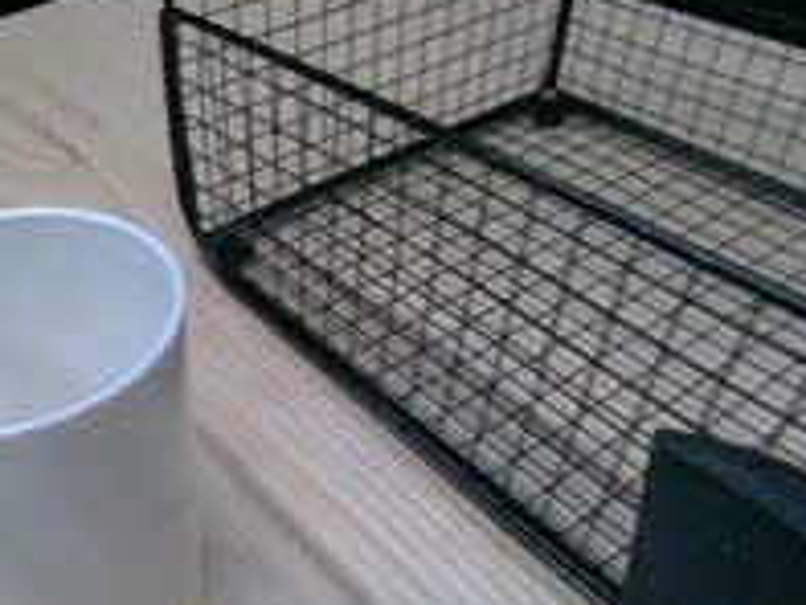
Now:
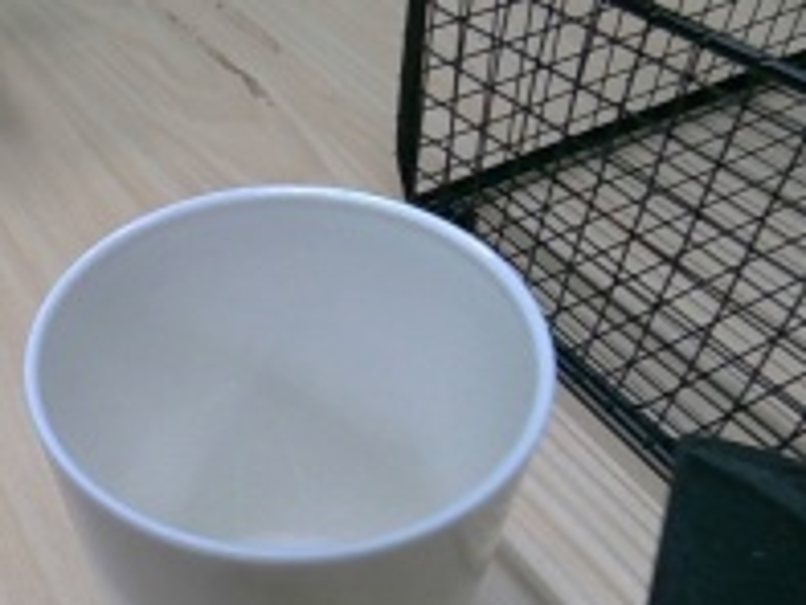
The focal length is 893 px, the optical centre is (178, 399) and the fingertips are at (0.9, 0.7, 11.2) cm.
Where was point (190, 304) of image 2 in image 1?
out of view
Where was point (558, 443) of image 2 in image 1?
[311, 413]
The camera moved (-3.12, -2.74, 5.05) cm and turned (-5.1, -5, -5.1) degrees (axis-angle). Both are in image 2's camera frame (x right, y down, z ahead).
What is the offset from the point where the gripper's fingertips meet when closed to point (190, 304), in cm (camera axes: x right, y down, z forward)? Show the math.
In image 1: out of view, so can't triangulate
Depth by eye ≈ 16.1 cm
Right of the camera = (x - centre x) · depth / focal length = (190 - 178) · 16.1 / 893 = 0.2 cm
Down from the camera = (y - centre y) · depth / focal length = (304 - 399) · 16.1 / 893 = -1.7 cm
Offset = (right, down, depth) - fingertips = (0.2, -1.7, 16.1) - (0.9, 0.7, 11.2) = (-0.7, -2.4, 4.9) cm
Is that point where the fingertips would close? no
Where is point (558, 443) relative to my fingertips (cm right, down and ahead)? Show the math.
In image 1: (311, 413)
Lens distortion: small
Corrected for the turn = (311, 413) rotated by (5.1, 5, 5.1) degrees = (394, 349)
Shift in x = 394 - 558 = -164 px
Pixels from centre = 394 - 178 = 216 px
Depth = (focal length · move right - pixels from centre · move ahead) / shift = (893 · (-3.12) - 216 · 5.05) / (-164) = (-2786.16 - 1090.8) / (-164) = -3876.96 / (-164) = 23.6 cm
Right of the camera = (x - centre x) · depth / focal length = (558 - 178) · 23.6 / 893 = 10.0 cm
Down from the camera = (y - centre y) · depth / focal length = (443 - 399) · 23.6 / 893 = 1.2 cm
Offset = (right, down, depth) - fingertips = (10.0, 1.2, 23.6) - (0.9, 0.7, 11.2) = (9.1, 0.5, 12.4) cm
Is that point where the fingertips would close? no
